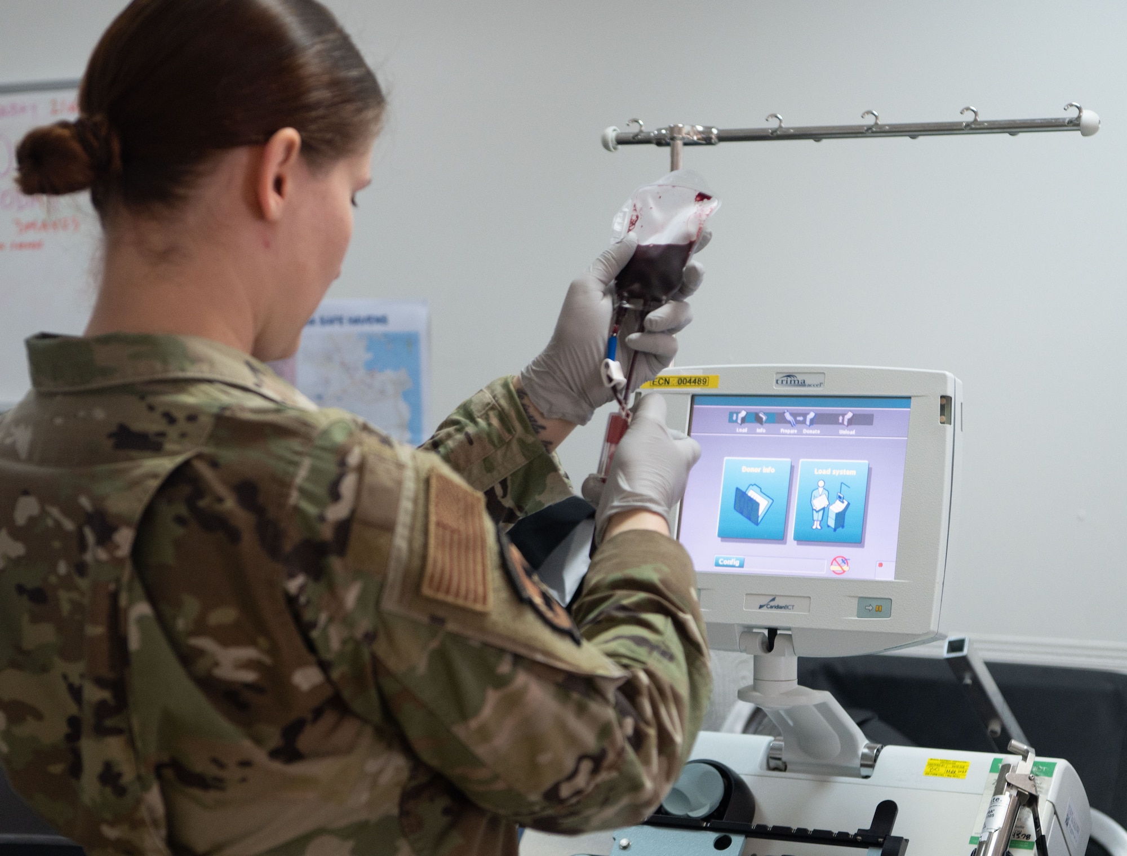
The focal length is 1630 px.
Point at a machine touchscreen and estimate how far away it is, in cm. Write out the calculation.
Location: (795, 486)
Edges: (685, 495), (901, 477)
Size in pixels = sqrt((901 - 685)**2 + (495 - 477)**2) = 217 px
True size ~ 19.6 cm
Depth = focal length * true size / size in pixels = 1630 * 19.6 / 217 = 147.2 cm
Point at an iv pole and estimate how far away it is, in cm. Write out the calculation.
Location: (839, 132)
Edges: (603, 138), (1096, 122)
Size in pixels = sqrt((1096 - 603)**2 + (138 - 122)**2) = 493 px
True size ~ 43.0 cm
Depth = focal length * true size / size in pixels = 1630 * 43.0 / 493 = 142.2 cm
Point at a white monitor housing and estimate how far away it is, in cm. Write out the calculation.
Location: (819, 500)
Edges: (756, 365), (887, 649)
Size in pixels = sqrt((887 - 756)**2 + (649 - 365)**2) = 313 px
True size ~ 28.0 cm
Depth = focal length * true size / size in pixels = 1630 * 28.0 / 313 = 145.8 cm
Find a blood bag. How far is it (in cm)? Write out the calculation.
Location: (661, 234)
Edges: (633, 301), (688, 169)
Size in pixels = sqrt((688 - 633)**2 + (301 - 169)**2) = 143 px
True size ~ 11.5 cm
Depth = focal length * true size / size in pixels = 1630 * 11.5 / 143 = 131.1 cm
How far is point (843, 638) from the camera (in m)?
1.436
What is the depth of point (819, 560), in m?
1.445
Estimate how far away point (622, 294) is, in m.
1.331
